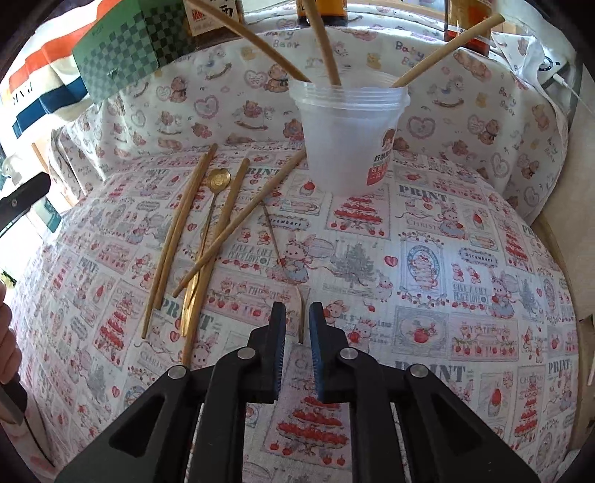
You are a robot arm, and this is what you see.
Distance from pixel (175, 396) to pixel (225, 287)? Answer in cm. 10.8
Is pixel (225, 287) in front of pixel (177, 188), as seen from the camera? True or false? true
pixel (417, 123) vs pixel (175, 396), which is further away pixel (417, 123)
Can you tell how far pixel (277, 384) is from the camera? Answer in cm. 6.7
Camera distance of pixel (249, 244)? Answer in cm. 18.1
Checking: how far is pixel (309, 248) from pixel (417, 123)? Answer in cm. 19.9
quick q: pixel (309, 248) under 39 centimetres from the cam? True or false? true
